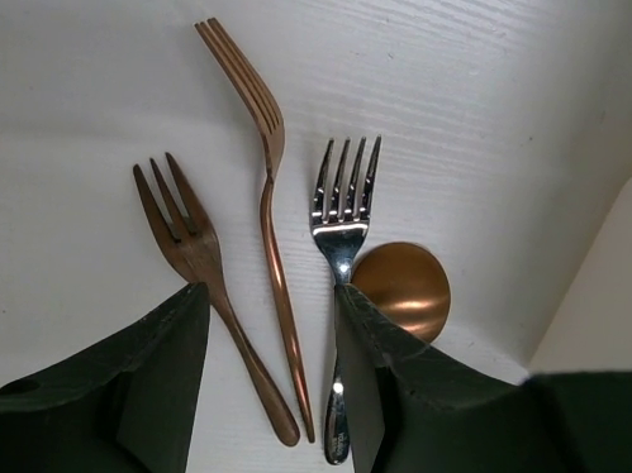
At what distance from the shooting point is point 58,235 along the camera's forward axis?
0.200 meters

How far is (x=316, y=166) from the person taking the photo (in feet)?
0.689

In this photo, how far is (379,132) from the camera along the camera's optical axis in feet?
0.687

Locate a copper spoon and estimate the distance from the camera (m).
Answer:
(404, 290), 0.236 m

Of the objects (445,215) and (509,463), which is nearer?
(509,463)

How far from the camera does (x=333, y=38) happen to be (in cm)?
19.1

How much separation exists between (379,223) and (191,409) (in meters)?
0.128

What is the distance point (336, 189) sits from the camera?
0.212 metres

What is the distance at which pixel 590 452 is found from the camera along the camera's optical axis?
1.24 inches

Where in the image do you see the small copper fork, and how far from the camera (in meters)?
(183, 240), 0.207 meters

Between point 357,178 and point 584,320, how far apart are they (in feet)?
0.433

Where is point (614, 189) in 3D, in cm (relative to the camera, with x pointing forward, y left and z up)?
(24.4, -14.3, 2.3)

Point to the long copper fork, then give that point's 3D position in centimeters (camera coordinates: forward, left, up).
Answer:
[272,147], at (20.0, 1.8, 3.6)

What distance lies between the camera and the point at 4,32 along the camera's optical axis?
167 mm

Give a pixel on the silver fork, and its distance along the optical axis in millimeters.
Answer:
(342, 201), 216 millimeters

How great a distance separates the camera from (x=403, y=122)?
21.0 centimetres

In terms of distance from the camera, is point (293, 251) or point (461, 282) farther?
point (461, 282)

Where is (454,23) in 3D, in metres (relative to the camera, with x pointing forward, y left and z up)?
(0.197, -0.054, 0.084)

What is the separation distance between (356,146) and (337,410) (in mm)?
142

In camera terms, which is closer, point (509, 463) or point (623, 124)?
point (509, 463)

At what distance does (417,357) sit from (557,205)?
18.4 cm
